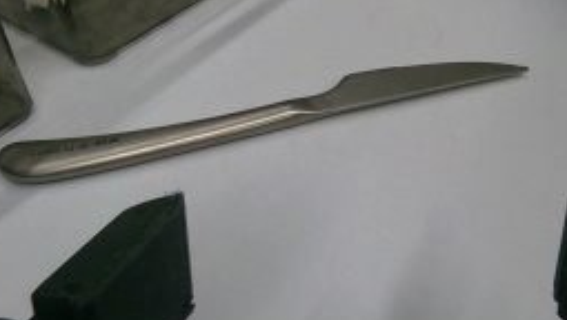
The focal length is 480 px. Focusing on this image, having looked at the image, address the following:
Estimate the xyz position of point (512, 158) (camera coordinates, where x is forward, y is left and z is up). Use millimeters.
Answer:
(194, -96, 1)

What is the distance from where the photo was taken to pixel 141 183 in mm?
175

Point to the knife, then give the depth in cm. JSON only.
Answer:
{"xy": [239, 125], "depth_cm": 19.1}

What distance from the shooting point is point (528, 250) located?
0.536 ft

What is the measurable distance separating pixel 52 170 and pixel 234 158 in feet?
0.204

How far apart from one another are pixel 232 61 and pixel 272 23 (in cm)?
3.8

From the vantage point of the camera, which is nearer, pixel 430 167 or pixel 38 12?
pixel 430 167

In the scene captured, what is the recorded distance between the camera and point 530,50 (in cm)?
25.1

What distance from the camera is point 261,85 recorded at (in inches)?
8.50

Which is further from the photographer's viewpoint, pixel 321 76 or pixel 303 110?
pixel 321 76

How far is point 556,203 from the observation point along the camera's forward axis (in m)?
0.179

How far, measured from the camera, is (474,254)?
16.1 cm

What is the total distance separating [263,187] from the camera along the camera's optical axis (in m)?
0.177

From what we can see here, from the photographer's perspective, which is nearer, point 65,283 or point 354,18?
point 65,283

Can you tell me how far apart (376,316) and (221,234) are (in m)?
0.057

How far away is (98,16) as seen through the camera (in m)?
0.206

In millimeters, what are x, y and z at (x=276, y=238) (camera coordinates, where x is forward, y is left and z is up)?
(162, 2, -27)

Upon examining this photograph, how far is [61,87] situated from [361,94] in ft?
0.408
